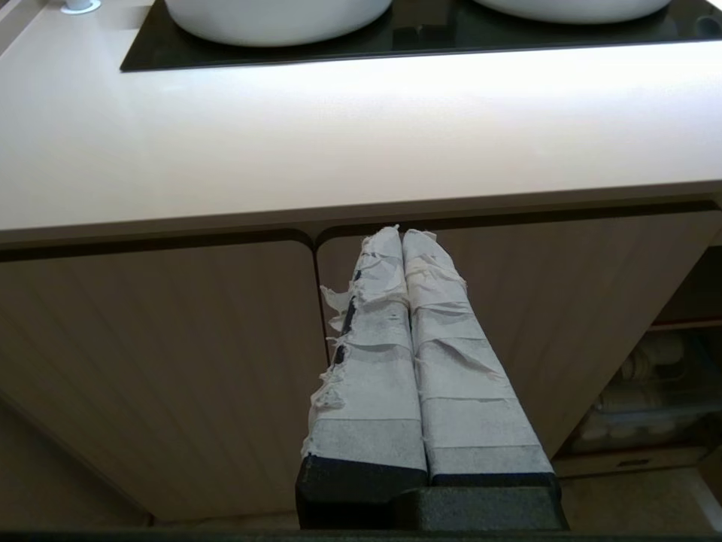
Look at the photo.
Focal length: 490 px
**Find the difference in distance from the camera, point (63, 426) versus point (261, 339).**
by 5.7 in

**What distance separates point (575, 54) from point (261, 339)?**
21.0 in or so.

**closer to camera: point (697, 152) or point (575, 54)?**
Point (697, 152), by the look of it.

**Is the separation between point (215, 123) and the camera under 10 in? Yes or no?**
No

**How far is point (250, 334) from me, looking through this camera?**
Maybe 22.5 in.

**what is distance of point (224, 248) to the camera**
I'd say 18.2 in.

